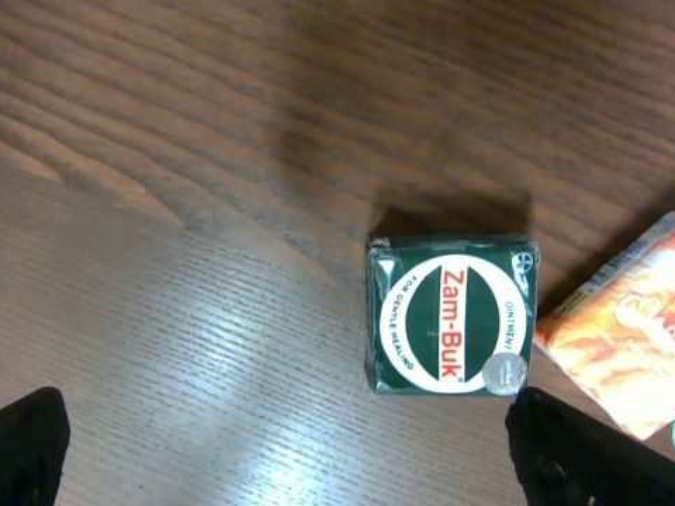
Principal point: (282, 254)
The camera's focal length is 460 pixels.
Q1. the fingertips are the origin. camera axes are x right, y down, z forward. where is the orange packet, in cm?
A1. [13.0, -0.3, 7.1]

